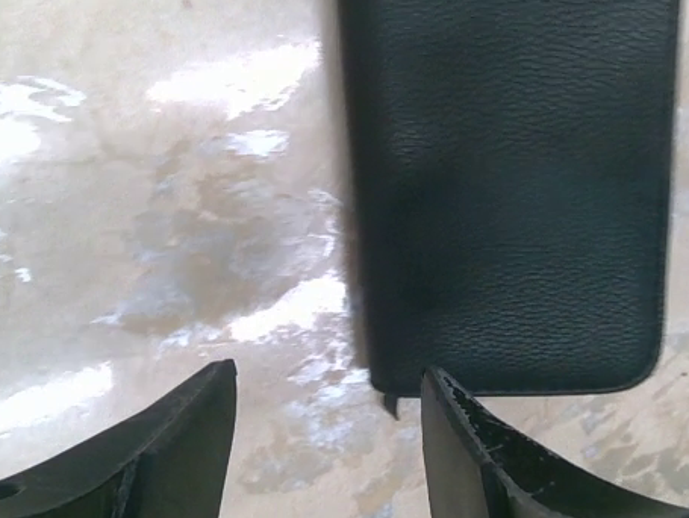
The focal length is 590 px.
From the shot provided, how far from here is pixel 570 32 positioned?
19.4 centimetres

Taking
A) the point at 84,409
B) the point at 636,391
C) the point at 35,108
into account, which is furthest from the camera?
the point at 636,391

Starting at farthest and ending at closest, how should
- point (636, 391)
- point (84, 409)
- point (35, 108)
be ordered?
point (636, 391), point (84, 409), point (35, 108)

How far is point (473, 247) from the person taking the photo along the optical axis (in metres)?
0.210

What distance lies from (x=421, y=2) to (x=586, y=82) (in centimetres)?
6.1

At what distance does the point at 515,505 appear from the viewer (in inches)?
2.61

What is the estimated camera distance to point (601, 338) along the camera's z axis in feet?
0.714

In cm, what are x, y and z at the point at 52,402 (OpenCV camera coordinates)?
(-10.6, 5.2, 21.3)

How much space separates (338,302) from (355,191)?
46 mm

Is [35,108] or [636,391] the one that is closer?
[35,108]

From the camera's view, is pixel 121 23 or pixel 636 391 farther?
pixel 636 391

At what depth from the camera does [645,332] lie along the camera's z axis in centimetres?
21.7

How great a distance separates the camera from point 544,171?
0.204 metres

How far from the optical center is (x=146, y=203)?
8.19 inches

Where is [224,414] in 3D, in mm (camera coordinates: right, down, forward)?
(-27, 36, 135)

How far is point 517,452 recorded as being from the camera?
3.51 inches

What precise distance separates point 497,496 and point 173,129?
0.171m

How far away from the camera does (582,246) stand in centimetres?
20.9

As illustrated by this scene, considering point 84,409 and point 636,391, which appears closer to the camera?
point 84,409

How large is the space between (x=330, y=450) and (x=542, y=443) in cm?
10.3

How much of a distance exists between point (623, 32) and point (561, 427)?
0.175 meters

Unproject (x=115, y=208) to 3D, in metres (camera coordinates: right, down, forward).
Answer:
(-0.079, -0.017, 0.206)

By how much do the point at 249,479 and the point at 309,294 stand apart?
8.1 centimetres
